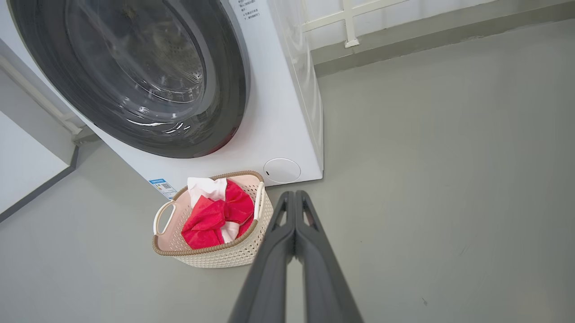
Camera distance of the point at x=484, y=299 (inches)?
About 15.2 inches.

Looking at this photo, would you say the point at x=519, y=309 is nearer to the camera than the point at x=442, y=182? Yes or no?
Yes.

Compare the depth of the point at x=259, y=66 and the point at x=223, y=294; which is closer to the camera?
The point at x=259, y=66.

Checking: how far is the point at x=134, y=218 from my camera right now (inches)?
About 36.3 inches.

